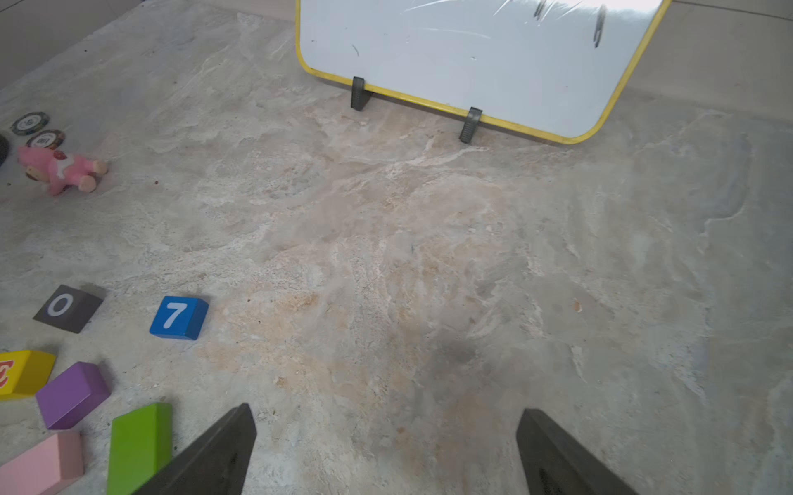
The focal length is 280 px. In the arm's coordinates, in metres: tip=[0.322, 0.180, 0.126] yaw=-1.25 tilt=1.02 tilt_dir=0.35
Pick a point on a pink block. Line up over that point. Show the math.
Pink block: pixel (59, 461)
Going straight down, the gripper lands at: (393, 431)
Error right in the picture ≈ -0.221 m
Error up in the picture ≈ -0.018 m
Picture right, in the arm's axes = (cos(yaw), sin(yaw)) = (cos(-1.25), sin(-1.25)) = (0.315, -0.949)
Picture up, in the arm's axes = (-sin(yaw), cos(yaw)) = (0.949, 0.315)
Move = error right × picture right + error up × picture up = -0.221 × (0.315, -0.949) + (-0.018) × (0.949, 0.315) = (-0.087, 0.204) m
New position = tip + move = (0.322, 0.180) + (-0.087, 0.204) = (0.235, 0.384) m
Length of the move = √((-0.087)² + 0.204²) = 0.222 m
Lined up before moving (within 0.02 m)? 0.222 ≥ 0.02, so no
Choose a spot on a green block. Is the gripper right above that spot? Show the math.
Green block: pixel (141, 428)
Going straight down, the gripper lands at: (393, 431)
Error right in the picture ≈ -0.171 m
Error up in the picture ≈ 0.000 m
Picture right, in the arm's axes = (cos(yaw), sin(yaw)) = (cos(-1.25), sin(-1.25)) = (0.315, -0.949)
Picture up, in the arm's axes = (-sin(yaw), cos(yaw)) = (0.949, 0.315)
Move = error right × picture right + error up × picture up = -0.171 × (0.315, -0.949) + 0.000 × (0.949, 0.315) = (-0.054, 0.162) m
New position = tip + move = (0.322, 0.180) + (-0.054, 0.162) = (0.268, 0.342) m
Length of the move = √((-0.054)² + 0.162²) = 0.171 m
Lined up (within 0.02 m)? 0.171 ≥ 0.02, so no
